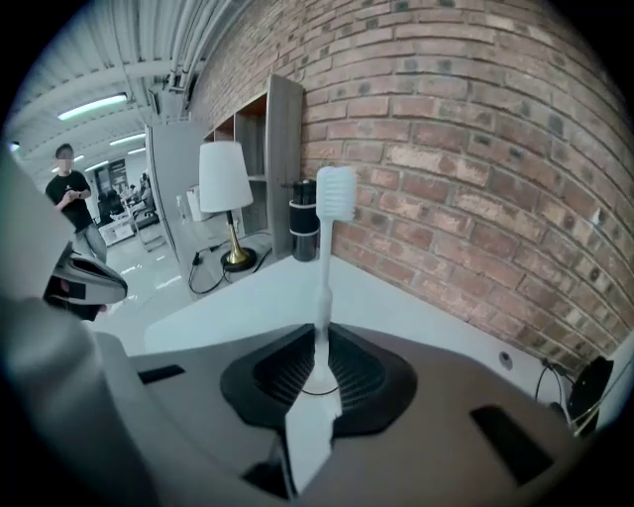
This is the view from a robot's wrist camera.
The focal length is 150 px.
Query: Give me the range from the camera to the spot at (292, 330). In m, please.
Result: ~0.096 m
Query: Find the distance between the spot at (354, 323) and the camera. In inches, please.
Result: ~12.5 in
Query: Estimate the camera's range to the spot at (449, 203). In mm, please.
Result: ~259 mm
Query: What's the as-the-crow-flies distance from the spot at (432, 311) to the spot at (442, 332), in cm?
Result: ~6.7 cm
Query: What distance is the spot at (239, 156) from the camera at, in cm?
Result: ~33.0 cm
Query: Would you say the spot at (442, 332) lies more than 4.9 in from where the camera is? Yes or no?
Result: yes
